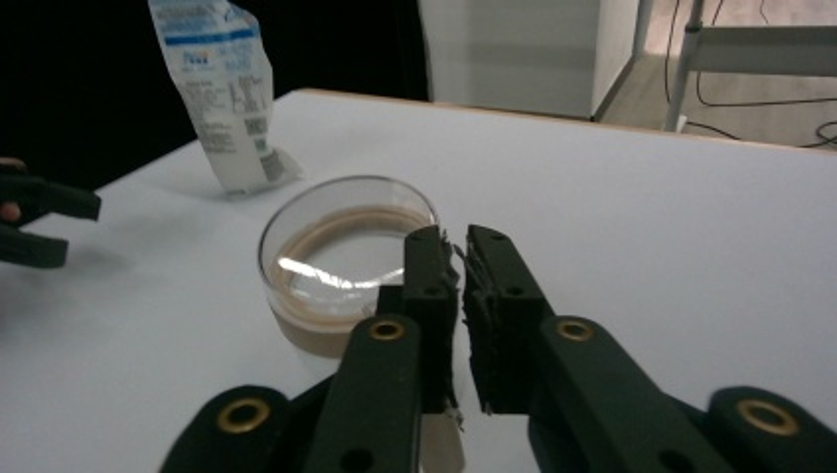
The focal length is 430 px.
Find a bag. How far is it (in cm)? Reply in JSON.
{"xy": [224, 101], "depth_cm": 37.6}
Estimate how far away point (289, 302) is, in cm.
17.1
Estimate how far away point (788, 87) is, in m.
1.831
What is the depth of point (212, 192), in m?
0.452
